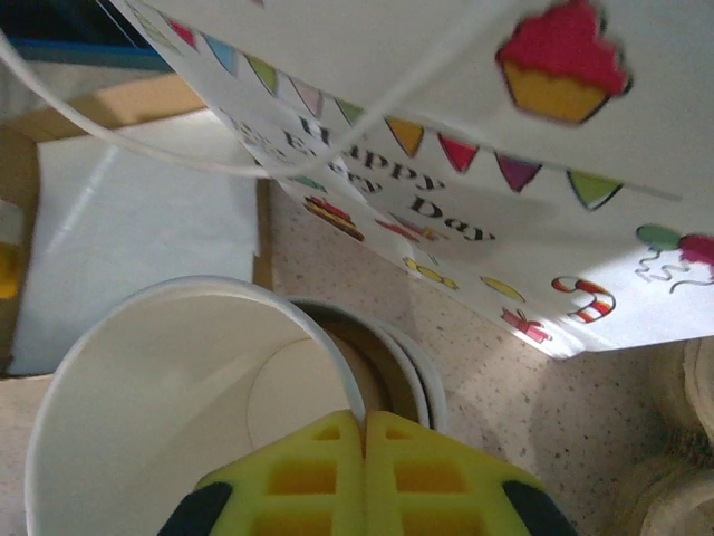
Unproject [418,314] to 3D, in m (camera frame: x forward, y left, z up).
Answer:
(0.307, -0.042, -0.029)

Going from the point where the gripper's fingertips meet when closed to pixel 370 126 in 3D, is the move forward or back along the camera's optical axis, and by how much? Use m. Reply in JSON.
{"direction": "forward", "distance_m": 0.022}

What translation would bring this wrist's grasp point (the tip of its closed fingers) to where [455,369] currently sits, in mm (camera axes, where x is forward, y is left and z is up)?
(200, -64, -30)

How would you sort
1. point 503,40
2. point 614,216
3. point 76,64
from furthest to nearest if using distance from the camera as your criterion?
point 76,64 → point 614,216 → point 503,40

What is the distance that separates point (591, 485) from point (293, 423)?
20.1 cm

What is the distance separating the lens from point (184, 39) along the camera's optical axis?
0.130 meters

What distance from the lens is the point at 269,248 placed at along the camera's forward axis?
33.4 centimetres

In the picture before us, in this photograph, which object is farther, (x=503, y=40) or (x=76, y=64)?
(x=76, y=64)

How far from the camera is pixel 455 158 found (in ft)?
0.350

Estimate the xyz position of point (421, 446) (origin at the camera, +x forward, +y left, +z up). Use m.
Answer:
(0.074, -0.011, -0.029)

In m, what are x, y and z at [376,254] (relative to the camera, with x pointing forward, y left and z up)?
(0.323, -0.013, 0.014)

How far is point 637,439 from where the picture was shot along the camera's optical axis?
0.263 metres

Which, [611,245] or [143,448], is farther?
[143,448]

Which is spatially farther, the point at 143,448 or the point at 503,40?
the point at 143,448

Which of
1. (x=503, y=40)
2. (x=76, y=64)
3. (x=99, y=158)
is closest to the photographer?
(x=503, y=40)

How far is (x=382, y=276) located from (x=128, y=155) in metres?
0.238

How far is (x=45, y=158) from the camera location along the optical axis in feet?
1.245

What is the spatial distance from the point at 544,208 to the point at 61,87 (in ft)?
1.627

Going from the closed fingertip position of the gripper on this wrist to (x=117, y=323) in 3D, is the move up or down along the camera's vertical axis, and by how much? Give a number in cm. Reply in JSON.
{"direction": "up", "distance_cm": 2.2}

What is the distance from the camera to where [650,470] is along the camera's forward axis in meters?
0.211

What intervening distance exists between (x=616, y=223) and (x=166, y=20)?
131mm

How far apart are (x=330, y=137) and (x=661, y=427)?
0.878 ft

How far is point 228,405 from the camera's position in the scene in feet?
0.548

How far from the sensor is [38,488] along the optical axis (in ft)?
0.339

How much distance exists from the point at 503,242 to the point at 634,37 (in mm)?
91

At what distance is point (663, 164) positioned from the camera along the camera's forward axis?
7.1 cm

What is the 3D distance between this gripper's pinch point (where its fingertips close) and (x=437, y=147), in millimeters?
69
